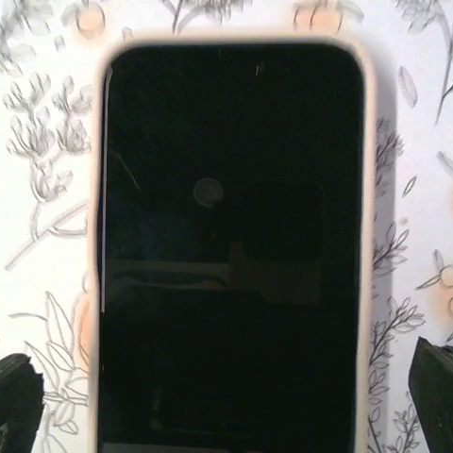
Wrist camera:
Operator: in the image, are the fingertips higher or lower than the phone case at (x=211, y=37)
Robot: In the image, the fingertips appear lower than the phone case at (x=211, y=37).
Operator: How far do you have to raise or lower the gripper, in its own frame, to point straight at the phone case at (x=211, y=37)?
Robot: Move 7.2 cm up.
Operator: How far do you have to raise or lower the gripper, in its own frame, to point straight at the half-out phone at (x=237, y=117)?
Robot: Move 5.1 cm up.
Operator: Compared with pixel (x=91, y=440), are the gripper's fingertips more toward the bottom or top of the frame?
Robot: The gripper's fingertips are closer to the top edge than pixel (x=91, y=440).
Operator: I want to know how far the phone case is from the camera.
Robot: 11.8 cm, roughly.
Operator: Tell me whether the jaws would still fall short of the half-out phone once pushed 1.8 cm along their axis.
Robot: Yes
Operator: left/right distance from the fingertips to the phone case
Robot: It's 0.8 cm left.
